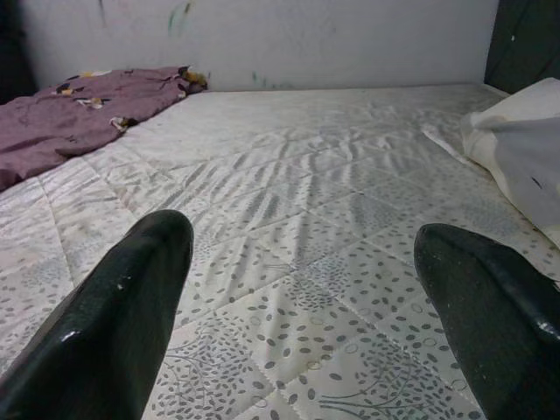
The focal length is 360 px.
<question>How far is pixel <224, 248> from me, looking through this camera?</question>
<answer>41.9 cm</answer>
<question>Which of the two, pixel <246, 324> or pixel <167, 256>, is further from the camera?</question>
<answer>Pixel <246, 324></answer>
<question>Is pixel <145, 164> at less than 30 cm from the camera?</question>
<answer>No</answer>
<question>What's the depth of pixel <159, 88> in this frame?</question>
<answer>130.5 cm</answer>
